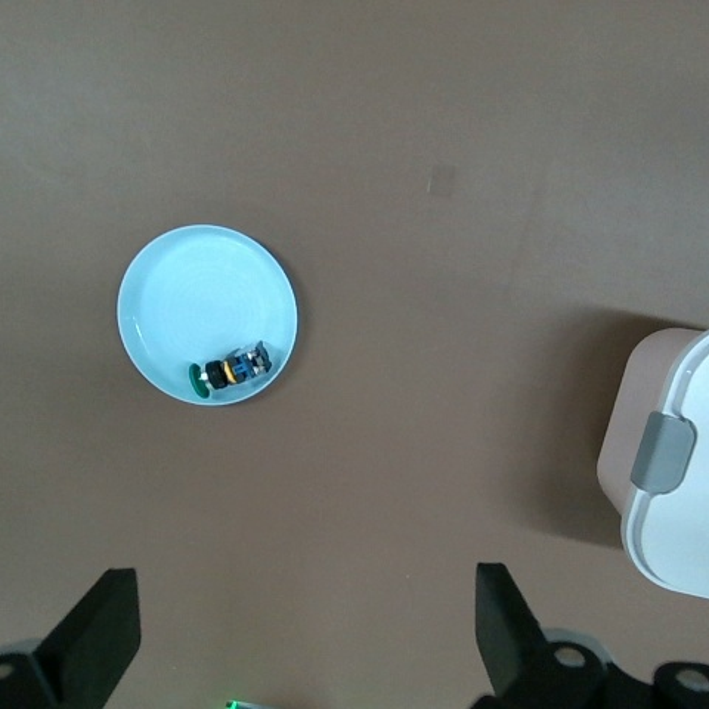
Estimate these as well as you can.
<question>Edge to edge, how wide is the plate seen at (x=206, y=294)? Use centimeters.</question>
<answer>The plate seen at (x=206, y=294): about 18.3 centimeters.</answer>
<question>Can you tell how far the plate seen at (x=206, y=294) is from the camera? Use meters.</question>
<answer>Roughly 0.592 meters from the viewpoint.</answer>
